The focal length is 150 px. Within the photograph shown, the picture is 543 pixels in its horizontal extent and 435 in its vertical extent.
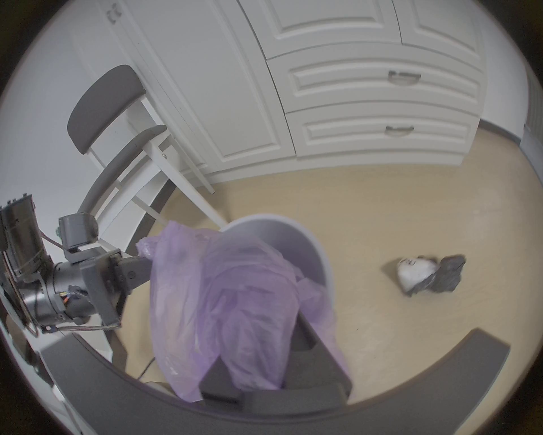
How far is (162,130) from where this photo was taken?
14.21 inches

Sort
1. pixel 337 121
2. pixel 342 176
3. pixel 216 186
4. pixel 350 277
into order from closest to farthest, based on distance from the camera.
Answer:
pixel 350 277 → pixel 337 121 → pixel 342 176 → pixel 216 186

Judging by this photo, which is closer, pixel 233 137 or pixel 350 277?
pixel 350 277

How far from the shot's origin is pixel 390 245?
13.56 inches

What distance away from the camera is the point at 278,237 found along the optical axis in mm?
252

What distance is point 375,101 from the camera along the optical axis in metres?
0.316

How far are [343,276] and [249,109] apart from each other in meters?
0.604

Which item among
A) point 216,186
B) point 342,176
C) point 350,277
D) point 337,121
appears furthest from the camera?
point 216,186

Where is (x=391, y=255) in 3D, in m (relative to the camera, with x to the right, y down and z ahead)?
(0.333, 0.105, 0.328)

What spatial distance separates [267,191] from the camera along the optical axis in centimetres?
64.0

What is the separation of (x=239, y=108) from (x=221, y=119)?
0.090 meters

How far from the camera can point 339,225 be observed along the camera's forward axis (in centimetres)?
43.9

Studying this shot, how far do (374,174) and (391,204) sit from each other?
15.1cm

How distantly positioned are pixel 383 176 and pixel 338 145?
0.702 feet

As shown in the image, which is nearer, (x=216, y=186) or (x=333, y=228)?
(x=333, y=228)

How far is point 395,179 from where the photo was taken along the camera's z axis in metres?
0.445

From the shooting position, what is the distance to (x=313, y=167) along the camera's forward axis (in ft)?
2.023

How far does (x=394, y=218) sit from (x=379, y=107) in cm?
35.4

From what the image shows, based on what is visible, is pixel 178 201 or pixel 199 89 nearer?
pixel 199 89

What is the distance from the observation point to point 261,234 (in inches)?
10.40

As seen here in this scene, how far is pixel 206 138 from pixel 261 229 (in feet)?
1.814

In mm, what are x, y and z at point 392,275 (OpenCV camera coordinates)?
(318, 150, 302)

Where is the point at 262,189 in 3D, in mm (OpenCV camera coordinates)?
(-40, -128, 660)
